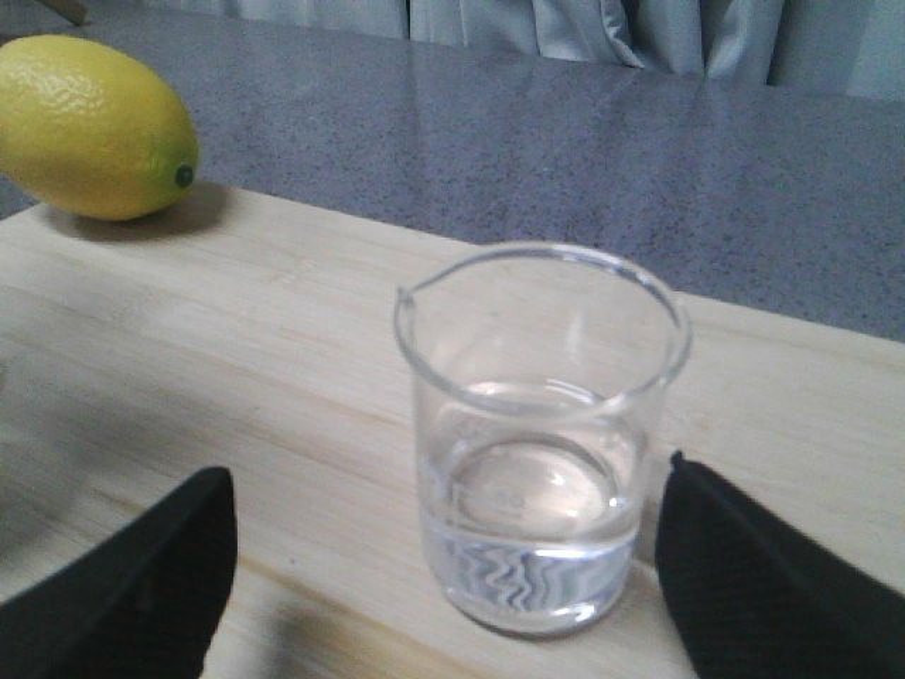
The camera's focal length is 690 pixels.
Operator: Determine whether the lemon is positioned to the right of the gripper in the frame.
Robot: no
Operator: Approach-axis distance from fingertips to the lemon, please. [cm]
Robot: 15.1 centimetres
Operator: How far is the lemon from the tool's pointing line, up or down, in the wrist camera image (cm)?
Robot: 4.5 centimetres up
